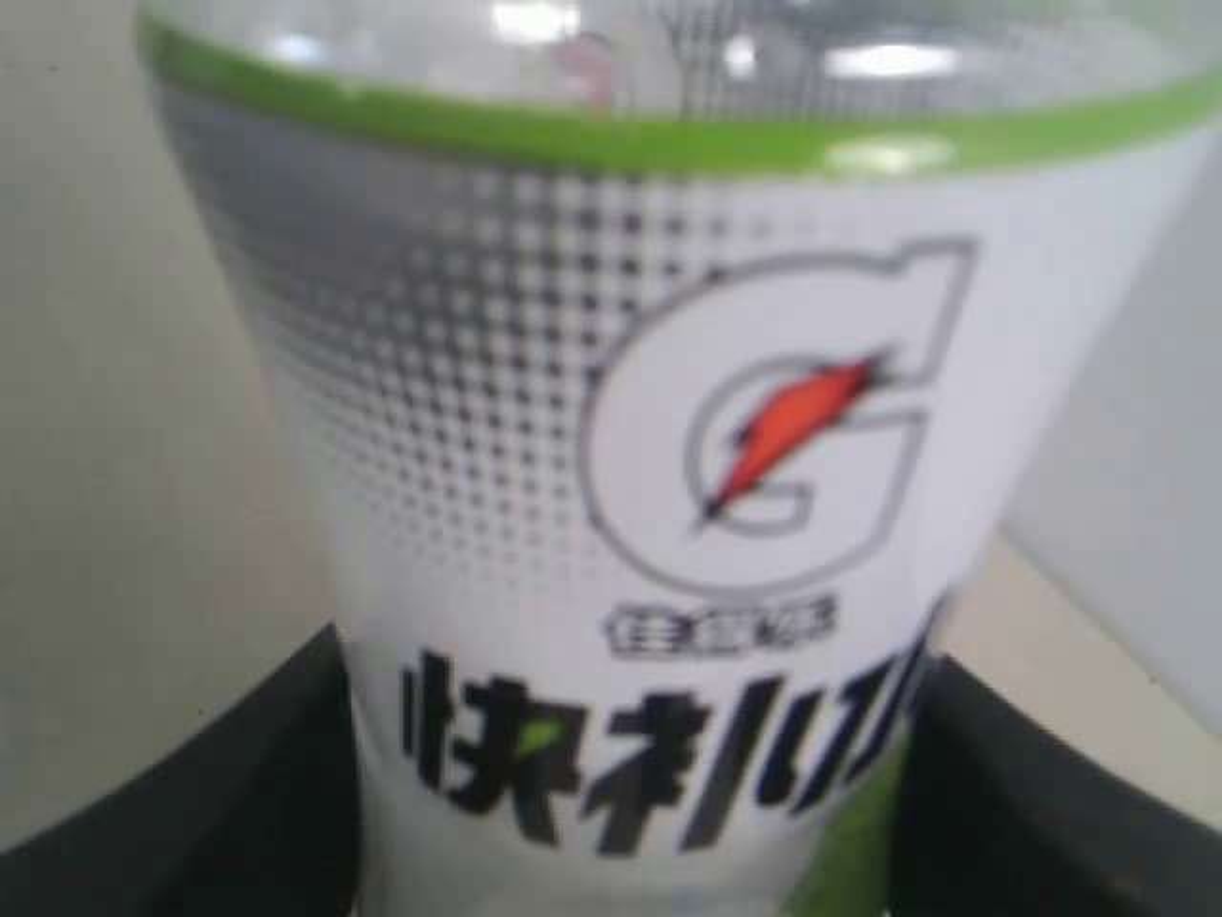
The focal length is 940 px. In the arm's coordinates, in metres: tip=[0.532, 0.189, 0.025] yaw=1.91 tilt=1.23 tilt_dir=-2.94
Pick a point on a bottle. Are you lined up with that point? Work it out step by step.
Bottle: at (673, 319)
Where the gripper would land if it went straight down: (461, 895)
Offset right in the picture ≈ -0.027 m, after correcting for the viewing angle (in raw pixels, the point is right of the landing spot)
Offset up in the picture ≈ -0.023 m, after correcting for the viewing angle (in raw pixels, the point is above the landing spot)
Picture right, in the arm's axes = (cos(yaw), sin(yaw)) = (cos(1.91), sin(1.91)) = (-0.333, 0.943)
Picture up, in the arm's axes = (-sin(yaw), cos(yaw)) = (-0.943, -0.333)
Move = offset right × picture right + offset up × picture up = -0.027 × (-0.333, 0.943) + (-0.023) × (-0.943, -0.333) = (0.031, -0.018) m
Target = tip + move = (0.532, 0.189) + (0.031, -0.018) = (0.563, 0.171) m
Distance to move = √(0.031² + (-0.018)²) = 0.036 m
Lined up (within 0.02 m)? 0.036 ≥ 0.02, so no
